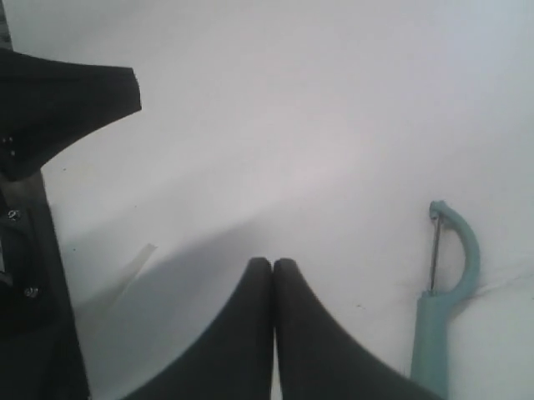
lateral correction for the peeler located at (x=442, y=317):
right
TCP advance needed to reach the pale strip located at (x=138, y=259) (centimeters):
19.0
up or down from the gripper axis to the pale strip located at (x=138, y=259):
down
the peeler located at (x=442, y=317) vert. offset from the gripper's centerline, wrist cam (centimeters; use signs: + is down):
+9.7
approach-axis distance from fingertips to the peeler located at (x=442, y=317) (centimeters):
11.4
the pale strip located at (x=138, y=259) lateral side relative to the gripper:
left
